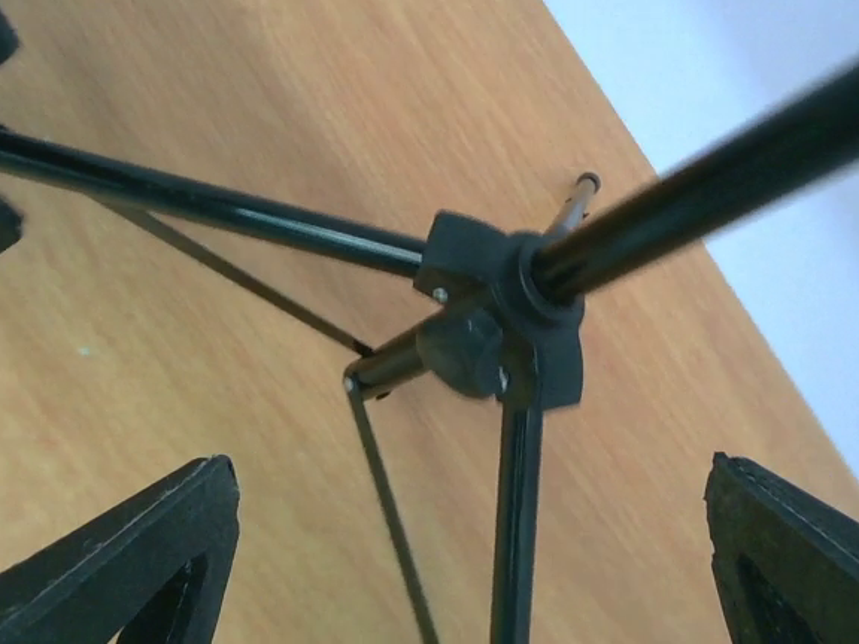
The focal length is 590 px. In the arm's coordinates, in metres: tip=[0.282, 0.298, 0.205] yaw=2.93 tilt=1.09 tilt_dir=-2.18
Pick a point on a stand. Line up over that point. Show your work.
Stand: pixel (503, 339)
Spot straight below the gripper: (186, 555)
Gap right in the image ≈ 0.038 m
Gap up in the image ≈ 0.049 m
Image right, in the arm's axes = (cos(yaw), sin(yaw)) = (cos(2.93), sin(2.93)) = (-0.978, 0.210)
Image up, in the arm's axes = (-sin(yaw), cos(yaw)) = (-0.210, -0.978)
Move = gap right · image right + gap up · image up = 0.038 · (-0.978, 0.210) + 0.049 · (-0.210, -0.978) = (-0.047, -0.040) m
New position = tip + move = (0.282, 0.298) + (-0.047, -0.040) = (0.235, 0.258) m
Length of the move = √((-0.047)² + (-0.040)²) = 0.062 m
Lined up before moving (within 0.02 m)? 0.062 ≥ 0.02, so no
